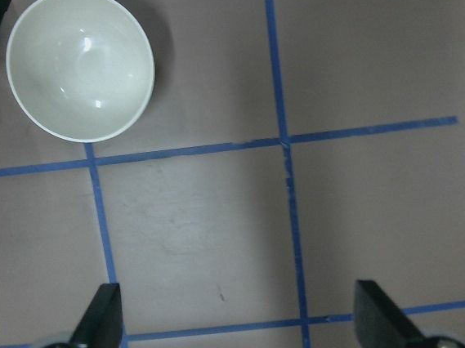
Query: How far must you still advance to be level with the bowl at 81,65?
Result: 0.31 m
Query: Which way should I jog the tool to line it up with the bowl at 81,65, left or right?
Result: Left
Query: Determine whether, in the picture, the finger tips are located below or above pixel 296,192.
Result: Below
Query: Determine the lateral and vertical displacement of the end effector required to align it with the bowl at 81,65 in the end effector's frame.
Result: Left: 0.16 m and up: 0.13 m
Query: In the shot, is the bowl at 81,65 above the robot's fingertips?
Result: Yes
